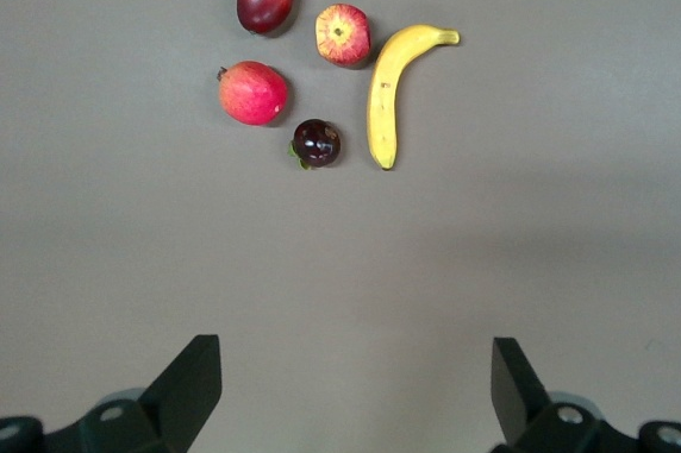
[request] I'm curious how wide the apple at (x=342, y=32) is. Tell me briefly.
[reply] For the apple at (x=342, y=32), the width is 2.4in.
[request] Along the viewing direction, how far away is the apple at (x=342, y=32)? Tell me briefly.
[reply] Along the camera's viewing axis, the apple at (x=342, y=32) is 20.9in out.
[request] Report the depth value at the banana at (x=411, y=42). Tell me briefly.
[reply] The camera sees the banana at (x=411, y=42) at a depth of 22.0in.
